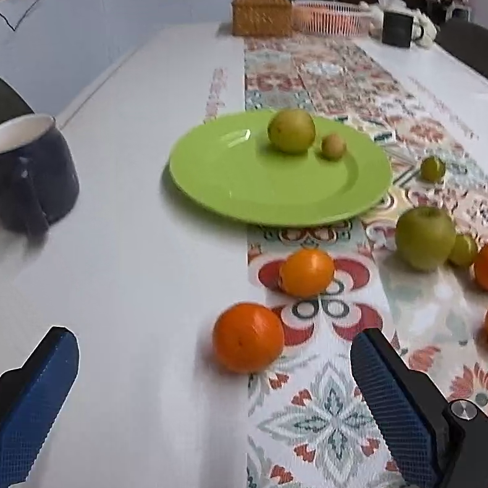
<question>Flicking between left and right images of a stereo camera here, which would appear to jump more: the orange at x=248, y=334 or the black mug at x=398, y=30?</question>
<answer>the orange</answer>
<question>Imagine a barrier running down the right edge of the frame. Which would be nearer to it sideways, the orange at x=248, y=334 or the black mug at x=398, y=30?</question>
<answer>the black mug</answer>
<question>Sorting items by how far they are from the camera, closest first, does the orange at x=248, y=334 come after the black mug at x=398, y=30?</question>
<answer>no</answer>
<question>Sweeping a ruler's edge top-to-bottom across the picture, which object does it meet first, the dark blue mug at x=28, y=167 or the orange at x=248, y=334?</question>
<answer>the dark blue mug</answer>
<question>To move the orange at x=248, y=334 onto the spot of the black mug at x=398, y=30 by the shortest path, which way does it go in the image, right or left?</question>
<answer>right</answer>
